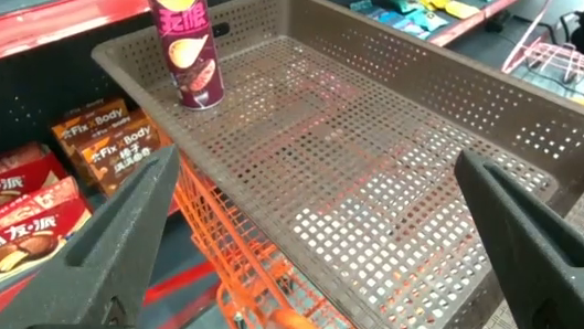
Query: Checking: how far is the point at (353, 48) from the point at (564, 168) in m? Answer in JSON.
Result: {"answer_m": 0.335}
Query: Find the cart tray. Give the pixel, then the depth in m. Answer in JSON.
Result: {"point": [385, 137], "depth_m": 0.493}
